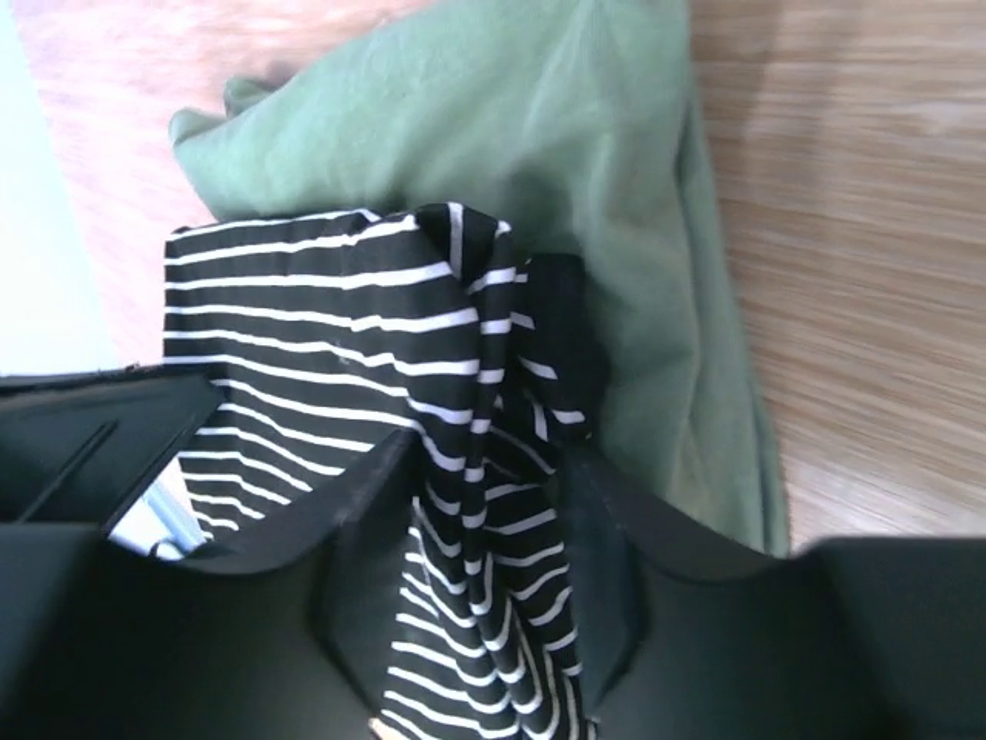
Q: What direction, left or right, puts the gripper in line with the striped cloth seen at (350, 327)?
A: left
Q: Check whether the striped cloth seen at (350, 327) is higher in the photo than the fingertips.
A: yes
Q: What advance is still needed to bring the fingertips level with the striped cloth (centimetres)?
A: 3.0 centimeters
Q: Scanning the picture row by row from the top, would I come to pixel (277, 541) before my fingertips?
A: no
